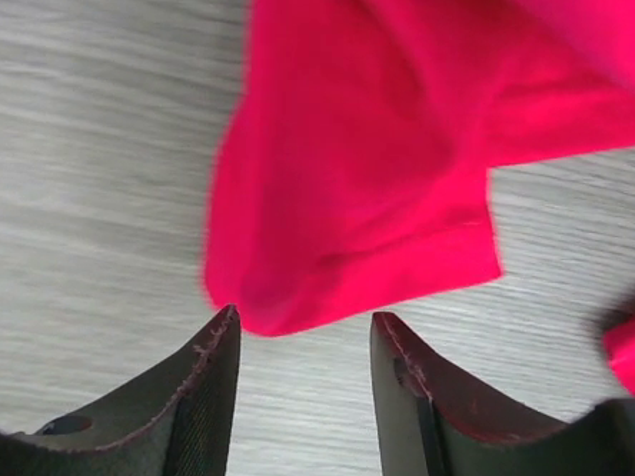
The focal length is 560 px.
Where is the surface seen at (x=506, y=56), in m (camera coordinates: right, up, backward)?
(0.052, 0.050, -0.155)

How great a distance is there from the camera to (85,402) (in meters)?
0.19

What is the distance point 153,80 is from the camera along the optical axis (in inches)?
6.28

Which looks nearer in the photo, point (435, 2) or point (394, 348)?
point (394, 348)

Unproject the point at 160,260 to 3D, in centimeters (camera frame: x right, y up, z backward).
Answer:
(-4.9, -0.7, -17.5)

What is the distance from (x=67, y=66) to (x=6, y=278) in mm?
67

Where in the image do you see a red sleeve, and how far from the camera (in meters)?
(349, 195), 0.161 meters

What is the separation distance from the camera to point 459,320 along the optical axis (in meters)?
0.19

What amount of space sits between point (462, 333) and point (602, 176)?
6.9 cm

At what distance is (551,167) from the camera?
178mm

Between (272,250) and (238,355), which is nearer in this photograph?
(238,355)

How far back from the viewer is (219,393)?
0.364 feet

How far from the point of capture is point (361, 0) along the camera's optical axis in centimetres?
15.1

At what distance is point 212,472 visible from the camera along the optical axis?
0.10 metres

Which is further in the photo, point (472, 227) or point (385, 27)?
point (472, 227)

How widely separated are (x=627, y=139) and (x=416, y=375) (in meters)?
0.12

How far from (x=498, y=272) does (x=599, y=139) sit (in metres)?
0.05

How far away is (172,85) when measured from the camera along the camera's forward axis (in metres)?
0.16
